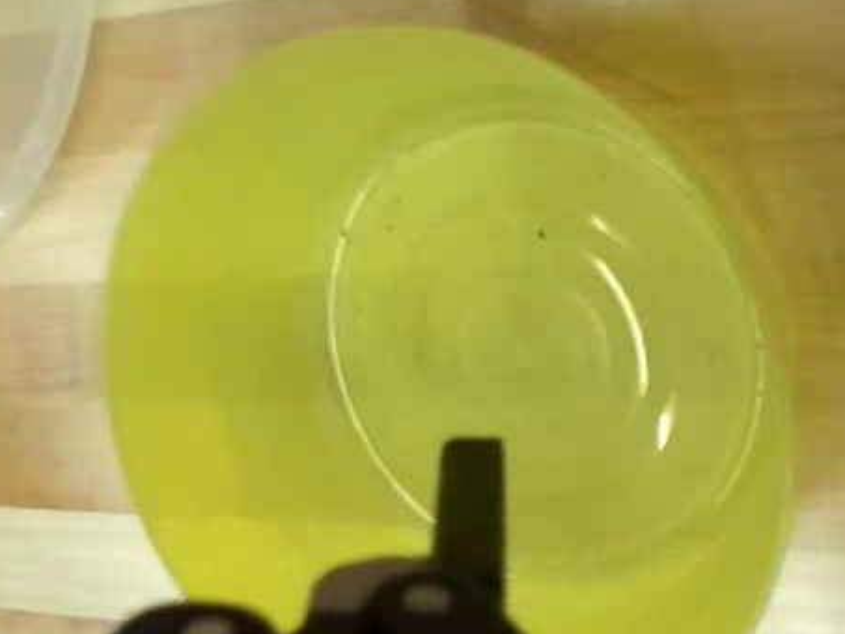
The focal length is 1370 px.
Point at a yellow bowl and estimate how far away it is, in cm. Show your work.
Position in the image: (429, 258)
Edge pixels: (112, 267), (788, 430)
Size in pixels = √((788 - 112)² + (430 - 267)²) = 695 px
Actual size ≈ 12.6 cm
Depth = focal length × actual size / size in pixels = 1370 × 12.6 / 695 = 24.8 cm
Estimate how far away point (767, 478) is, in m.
0.234
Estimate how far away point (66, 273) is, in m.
0.294
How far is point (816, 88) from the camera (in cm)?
21.7
